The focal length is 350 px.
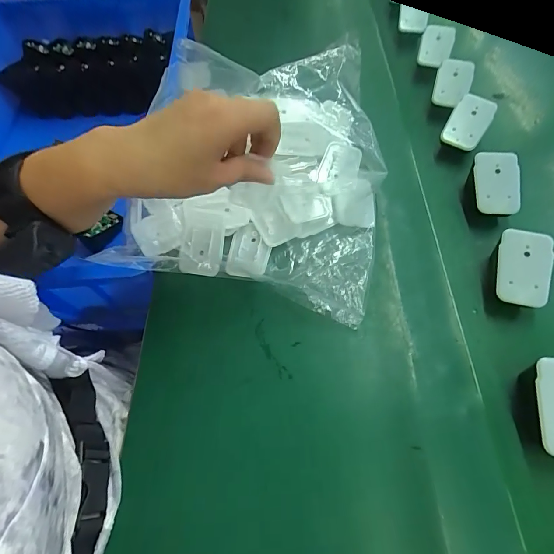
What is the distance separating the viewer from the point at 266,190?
37.6 cm

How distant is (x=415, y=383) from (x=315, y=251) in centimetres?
15.6

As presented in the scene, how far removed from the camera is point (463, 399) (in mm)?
284

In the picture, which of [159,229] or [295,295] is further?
[159,229]

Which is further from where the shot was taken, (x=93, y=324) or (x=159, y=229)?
(x=93, y=324)

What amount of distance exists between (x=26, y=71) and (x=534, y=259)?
2.673ft

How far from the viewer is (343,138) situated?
381 mm

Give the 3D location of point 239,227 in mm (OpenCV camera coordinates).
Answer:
(-41, -53, 377)

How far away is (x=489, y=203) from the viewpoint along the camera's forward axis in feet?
1.150

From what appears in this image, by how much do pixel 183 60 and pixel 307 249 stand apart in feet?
1.055

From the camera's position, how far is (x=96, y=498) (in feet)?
0.842

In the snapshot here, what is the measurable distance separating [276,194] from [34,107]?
21.78 inches

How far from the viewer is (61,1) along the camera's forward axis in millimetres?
607

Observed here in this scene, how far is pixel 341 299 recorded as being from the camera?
12.54 inches

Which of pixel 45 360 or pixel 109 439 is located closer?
pixel 45 360

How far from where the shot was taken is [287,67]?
1.133 ft

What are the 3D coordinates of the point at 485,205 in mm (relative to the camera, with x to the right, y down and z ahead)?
(211, -72, 351)

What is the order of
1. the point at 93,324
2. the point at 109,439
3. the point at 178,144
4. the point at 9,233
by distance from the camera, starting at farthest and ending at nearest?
the point at 93,324 → the point at 109,439 → the point at 9,233 → the point at 178,144

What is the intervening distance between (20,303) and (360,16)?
0.504 m

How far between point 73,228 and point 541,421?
377 millimetres

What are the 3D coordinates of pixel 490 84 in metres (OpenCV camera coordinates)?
(0.265, -0.240, 0.431)

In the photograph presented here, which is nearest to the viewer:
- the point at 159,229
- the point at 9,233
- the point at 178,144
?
the point at 178,144

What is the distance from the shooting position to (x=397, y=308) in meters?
0.319
